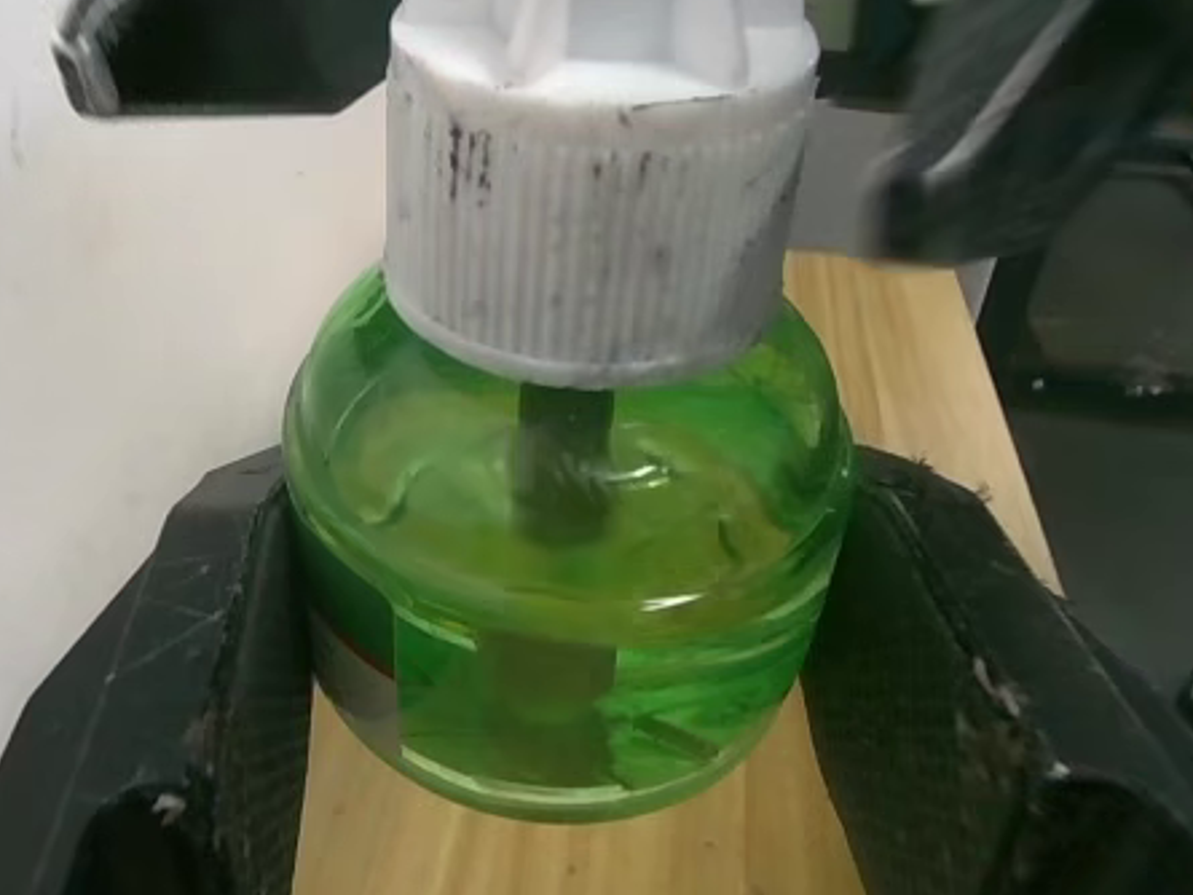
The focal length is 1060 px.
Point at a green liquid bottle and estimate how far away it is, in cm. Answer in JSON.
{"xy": [564, 585], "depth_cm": 6.8}
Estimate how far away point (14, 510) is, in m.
0.289
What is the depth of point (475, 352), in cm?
6.4
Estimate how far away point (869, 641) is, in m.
0.075
